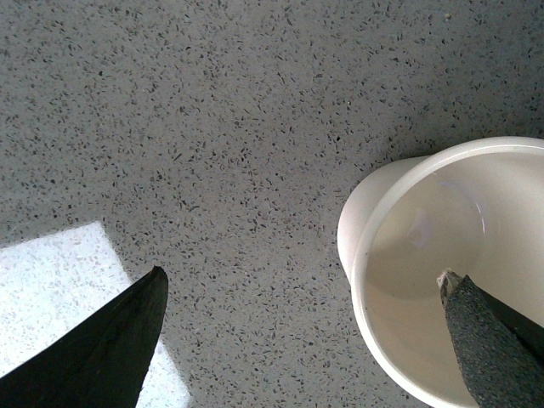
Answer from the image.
What depth would a depth sensor at the camera report for the spot at pixel 200,39?
Answer:
About 190 millimeters
Could you estimate how far the spot at pixel 267,76 is from the camera?
Answer:
About 189 millimeters
What distance is the spot at pixel 240,277 from the camera at?
Answer:
About 203 millimeters
How far from the camera would you say the spot at pixel 24,44 is?
Answer:
About 197 millimeters
Please estimate how far the spot at pixel 445,248 lies from the spot at pixel 116,95.
Answer:
About 209 millimeters
Say the depth of the spot at pixel 518,36.
Answer:
About 182 millimeters
